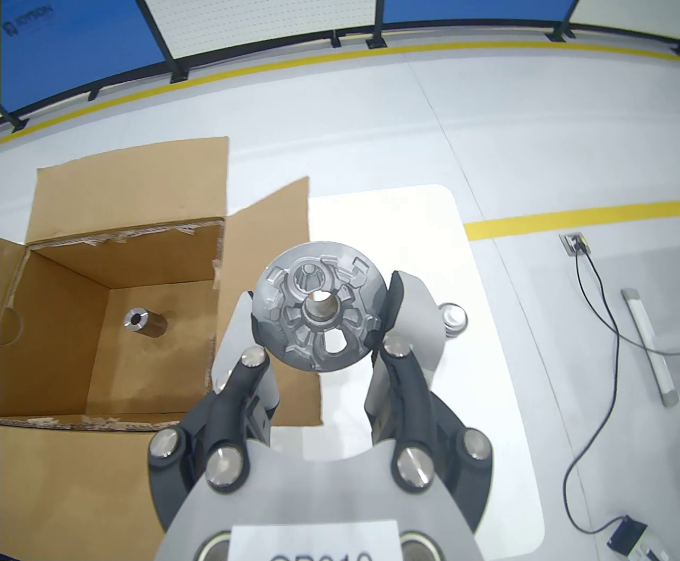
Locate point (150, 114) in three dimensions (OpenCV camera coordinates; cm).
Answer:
(-121.5, -113.9, 166.7)

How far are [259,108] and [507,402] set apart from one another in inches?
75.91

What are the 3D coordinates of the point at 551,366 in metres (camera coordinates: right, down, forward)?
(0.812, 0.310, 0.889)

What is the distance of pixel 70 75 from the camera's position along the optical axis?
1.675 metres

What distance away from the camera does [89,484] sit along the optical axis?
0.683ft

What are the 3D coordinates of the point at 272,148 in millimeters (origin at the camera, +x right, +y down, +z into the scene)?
(-329, -756, 1450)

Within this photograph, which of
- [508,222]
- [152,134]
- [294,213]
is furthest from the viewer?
[152,134]

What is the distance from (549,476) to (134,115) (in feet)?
9.398

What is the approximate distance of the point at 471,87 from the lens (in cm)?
156.0

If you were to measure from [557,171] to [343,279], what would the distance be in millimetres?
1745

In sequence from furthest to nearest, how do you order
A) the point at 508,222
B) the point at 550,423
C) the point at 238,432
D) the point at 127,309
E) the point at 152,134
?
the point at 152,134, the point at 508,222, the point at 550,423, the point at 127,309, the point at 238,432

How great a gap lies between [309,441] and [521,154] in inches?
66.64

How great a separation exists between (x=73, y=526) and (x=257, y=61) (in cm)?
245.8

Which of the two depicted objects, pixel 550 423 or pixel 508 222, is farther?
pixel 508 222

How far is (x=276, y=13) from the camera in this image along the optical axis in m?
1.571

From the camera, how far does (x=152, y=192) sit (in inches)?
12.60

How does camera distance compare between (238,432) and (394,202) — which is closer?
(238,432)

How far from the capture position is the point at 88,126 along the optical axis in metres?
1.680

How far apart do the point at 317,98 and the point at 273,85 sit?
351 millimetres

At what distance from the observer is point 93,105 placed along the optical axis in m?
1.791

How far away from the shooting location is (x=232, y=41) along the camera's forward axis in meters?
1.689

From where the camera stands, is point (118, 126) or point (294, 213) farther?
point (118, 126)

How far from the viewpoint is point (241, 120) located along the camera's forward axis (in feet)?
5.163
